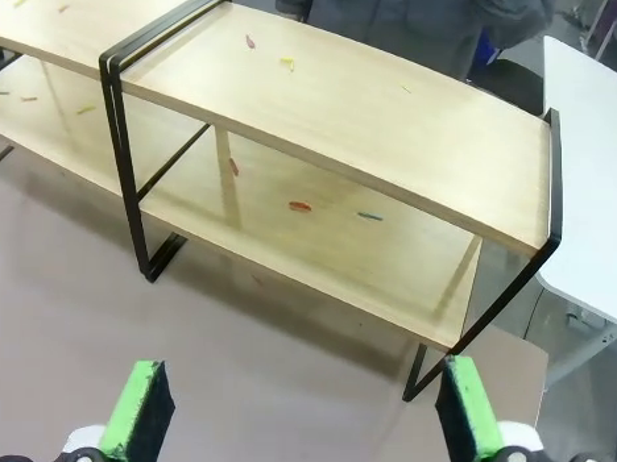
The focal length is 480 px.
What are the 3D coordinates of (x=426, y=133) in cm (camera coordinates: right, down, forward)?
(10.4, -8.6, 40.7)

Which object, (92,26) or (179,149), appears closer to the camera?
(92,26)

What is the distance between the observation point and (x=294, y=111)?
39.7 cm

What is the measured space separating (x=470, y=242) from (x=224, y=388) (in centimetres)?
36.2

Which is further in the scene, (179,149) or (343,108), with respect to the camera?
(179,149)

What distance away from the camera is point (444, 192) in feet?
1.194

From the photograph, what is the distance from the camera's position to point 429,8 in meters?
0.762

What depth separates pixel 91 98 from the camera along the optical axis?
65.5cm

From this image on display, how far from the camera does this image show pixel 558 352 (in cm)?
160.1

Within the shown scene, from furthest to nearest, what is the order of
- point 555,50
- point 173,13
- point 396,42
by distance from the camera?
point 555,50
point 396,42
point 173,13

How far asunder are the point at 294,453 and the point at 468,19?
757 millimetres

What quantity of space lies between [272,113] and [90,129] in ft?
1.165

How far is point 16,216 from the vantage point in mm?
685

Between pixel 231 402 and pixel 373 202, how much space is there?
0.310m

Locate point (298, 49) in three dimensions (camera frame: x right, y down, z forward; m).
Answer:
(-0.009, -0.186, 0.463)

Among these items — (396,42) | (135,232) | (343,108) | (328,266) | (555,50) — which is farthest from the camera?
(555,50)

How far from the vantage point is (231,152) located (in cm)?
61.4

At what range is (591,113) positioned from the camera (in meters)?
1.161

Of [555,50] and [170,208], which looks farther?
[555,50]

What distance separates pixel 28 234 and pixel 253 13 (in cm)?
49.0

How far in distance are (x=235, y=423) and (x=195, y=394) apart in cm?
6.3

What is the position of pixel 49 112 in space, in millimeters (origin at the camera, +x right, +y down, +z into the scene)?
(-385, -179, 624)

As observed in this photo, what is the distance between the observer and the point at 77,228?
27.19 inches
